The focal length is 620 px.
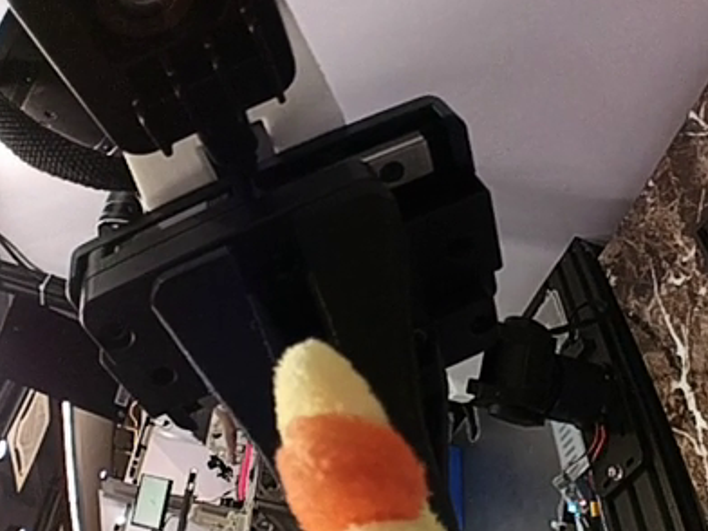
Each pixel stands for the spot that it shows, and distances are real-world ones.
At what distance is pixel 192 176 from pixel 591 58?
521 mm

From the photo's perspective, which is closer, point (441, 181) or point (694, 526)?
point (441, 181)

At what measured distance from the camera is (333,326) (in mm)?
111

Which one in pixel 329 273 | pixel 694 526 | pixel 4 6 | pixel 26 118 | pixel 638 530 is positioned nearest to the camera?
pixel 329 273

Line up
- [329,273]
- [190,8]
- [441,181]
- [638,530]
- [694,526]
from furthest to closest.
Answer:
[638,530] → [694,526] → [441,181] → [329,273] → [190,8]

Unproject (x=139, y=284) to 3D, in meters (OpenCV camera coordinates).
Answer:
(-0.045, 0.004, 0.125)

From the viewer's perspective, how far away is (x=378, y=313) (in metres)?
0.111

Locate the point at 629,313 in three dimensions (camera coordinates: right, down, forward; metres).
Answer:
(0.267, 0.045, 0.558)

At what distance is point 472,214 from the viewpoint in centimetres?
14.7

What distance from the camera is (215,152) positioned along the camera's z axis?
127 mm

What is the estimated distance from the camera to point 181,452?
146.69 inches

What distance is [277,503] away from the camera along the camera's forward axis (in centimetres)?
346.0

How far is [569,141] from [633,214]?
3.95 inches

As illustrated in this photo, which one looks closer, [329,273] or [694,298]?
[329,273]

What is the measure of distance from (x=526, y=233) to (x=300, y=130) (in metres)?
0.575

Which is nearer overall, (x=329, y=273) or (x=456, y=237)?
(x=329, y=273)

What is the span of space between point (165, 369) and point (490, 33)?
1.633ft

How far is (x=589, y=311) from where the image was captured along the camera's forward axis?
61.4 cm

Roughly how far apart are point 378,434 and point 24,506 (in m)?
5.611

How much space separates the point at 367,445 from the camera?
6.1 centimetres

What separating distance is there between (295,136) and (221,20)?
58 millimetres

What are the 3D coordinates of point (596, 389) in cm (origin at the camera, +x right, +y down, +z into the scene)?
(21.8, 11.1, 52.0)

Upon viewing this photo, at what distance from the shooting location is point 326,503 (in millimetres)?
60
